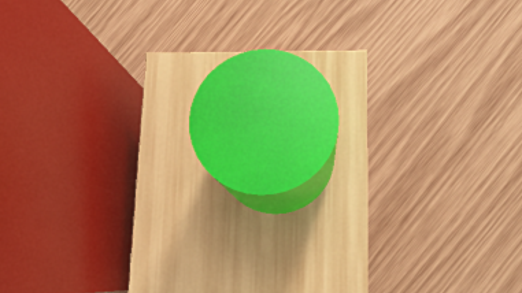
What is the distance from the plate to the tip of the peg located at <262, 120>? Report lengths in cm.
5 cm
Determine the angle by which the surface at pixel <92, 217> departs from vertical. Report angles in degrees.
0°
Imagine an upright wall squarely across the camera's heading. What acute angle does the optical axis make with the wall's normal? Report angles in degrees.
77°
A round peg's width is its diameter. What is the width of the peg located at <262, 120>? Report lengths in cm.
4 cm
